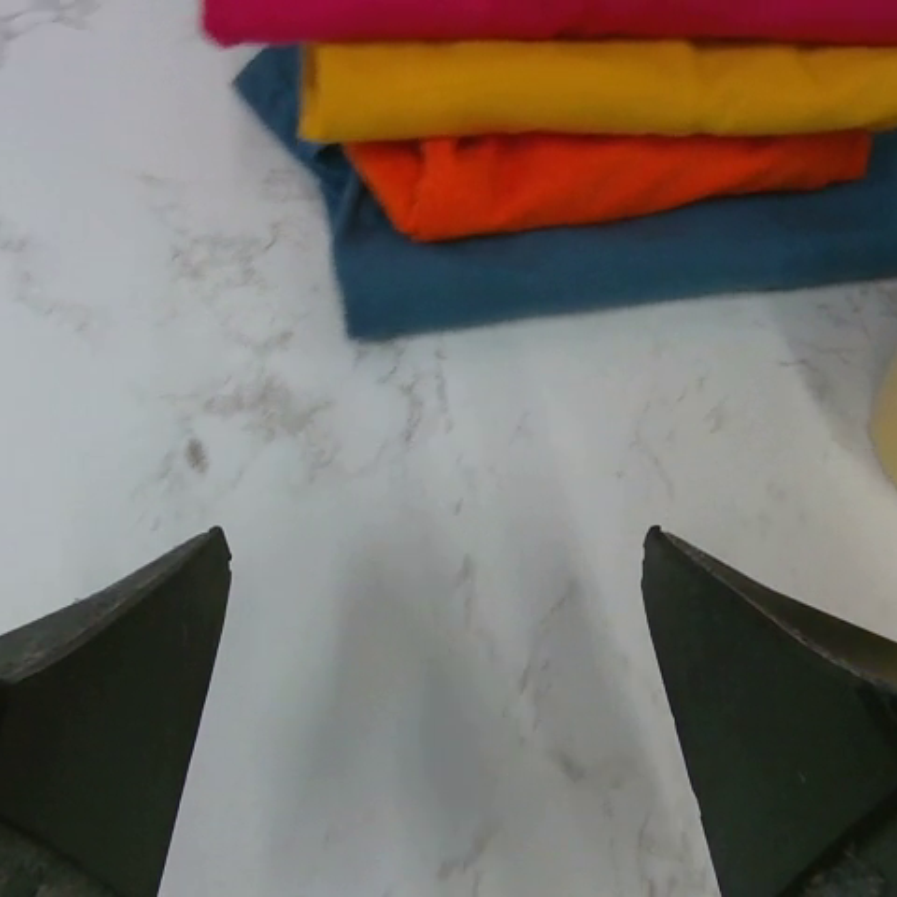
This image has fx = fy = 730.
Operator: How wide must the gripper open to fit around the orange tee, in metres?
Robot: 0.026
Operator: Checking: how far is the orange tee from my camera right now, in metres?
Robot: 0.222
